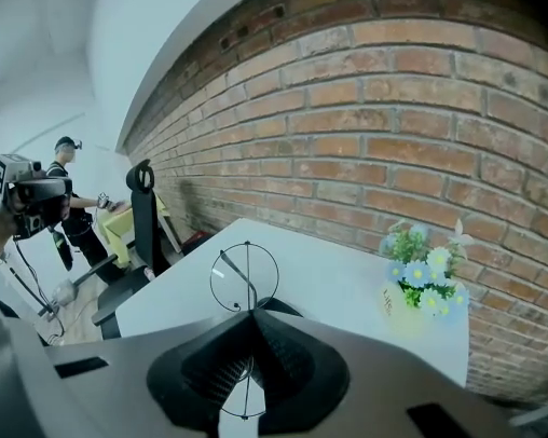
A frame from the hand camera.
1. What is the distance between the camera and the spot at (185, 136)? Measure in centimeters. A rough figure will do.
69 centimeters
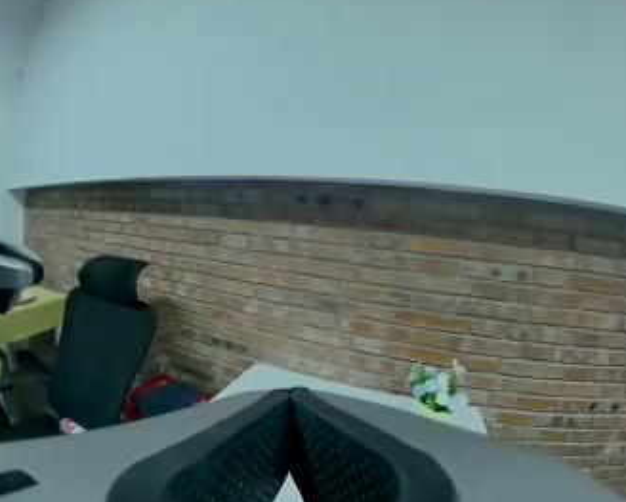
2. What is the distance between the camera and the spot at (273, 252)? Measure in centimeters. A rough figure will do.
103 centimeters
